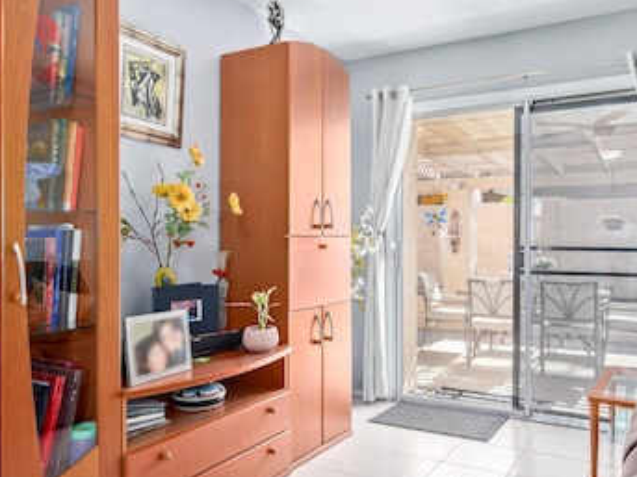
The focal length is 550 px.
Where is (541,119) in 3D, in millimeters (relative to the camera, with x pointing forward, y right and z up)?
(3562, 1521, 807)

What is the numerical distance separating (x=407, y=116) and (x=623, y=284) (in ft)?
6.08

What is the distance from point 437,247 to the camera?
425 cm

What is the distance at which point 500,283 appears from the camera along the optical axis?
390cm

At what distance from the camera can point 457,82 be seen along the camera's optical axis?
3723 millimetres

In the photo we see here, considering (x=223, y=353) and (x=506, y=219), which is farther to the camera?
(x=506, y=219)

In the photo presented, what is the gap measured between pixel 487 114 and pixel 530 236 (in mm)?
948

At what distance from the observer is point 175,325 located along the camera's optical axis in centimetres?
234

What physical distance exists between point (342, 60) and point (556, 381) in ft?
9.34

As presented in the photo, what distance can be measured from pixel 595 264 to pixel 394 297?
4.69ft

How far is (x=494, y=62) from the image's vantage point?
362cm

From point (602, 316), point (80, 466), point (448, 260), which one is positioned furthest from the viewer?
point (448, 260)

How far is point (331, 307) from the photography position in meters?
3.24

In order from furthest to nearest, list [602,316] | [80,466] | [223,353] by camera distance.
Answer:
[602,316], [223,353], [80,466]

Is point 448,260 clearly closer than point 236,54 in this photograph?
No

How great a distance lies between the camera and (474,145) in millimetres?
4088

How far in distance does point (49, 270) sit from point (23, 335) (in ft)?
0.75

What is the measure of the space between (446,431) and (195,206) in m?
2.08

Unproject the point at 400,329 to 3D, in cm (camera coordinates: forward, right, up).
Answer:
(409, 63, -69)

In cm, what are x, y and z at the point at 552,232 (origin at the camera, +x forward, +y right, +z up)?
(354, 159, 4)

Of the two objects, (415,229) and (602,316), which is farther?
(415,229)

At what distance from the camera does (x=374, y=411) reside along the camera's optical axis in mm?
3845

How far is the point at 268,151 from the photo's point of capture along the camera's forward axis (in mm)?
2966
